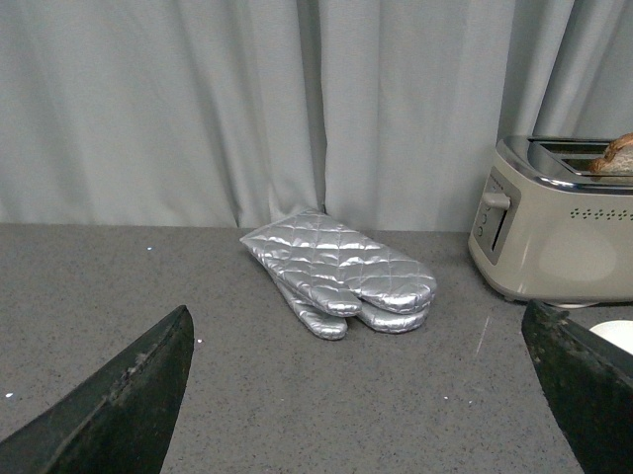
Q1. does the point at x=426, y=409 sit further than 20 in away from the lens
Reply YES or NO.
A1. NO

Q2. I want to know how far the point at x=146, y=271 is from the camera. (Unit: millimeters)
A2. 584 mm

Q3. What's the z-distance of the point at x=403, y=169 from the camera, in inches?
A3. 25.2 in

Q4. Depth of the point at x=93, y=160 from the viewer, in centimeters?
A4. 62.7 cm

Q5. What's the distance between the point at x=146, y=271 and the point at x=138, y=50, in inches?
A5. 12.2 in

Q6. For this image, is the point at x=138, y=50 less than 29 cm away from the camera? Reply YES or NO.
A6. NO

